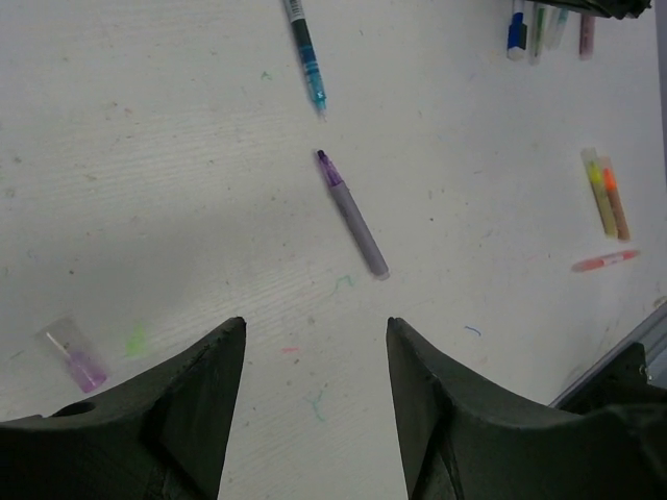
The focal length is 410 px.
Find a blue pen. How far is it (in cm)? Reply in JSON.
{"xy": [314, 85], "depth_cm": 26.7}
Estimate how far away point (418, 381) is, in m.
0.09
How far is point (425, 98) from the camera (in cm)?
32.6
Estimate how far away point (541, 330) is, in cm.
43.1
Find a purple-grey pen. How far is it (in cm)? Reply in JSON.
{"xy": [341, 195], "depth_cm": 28.2}
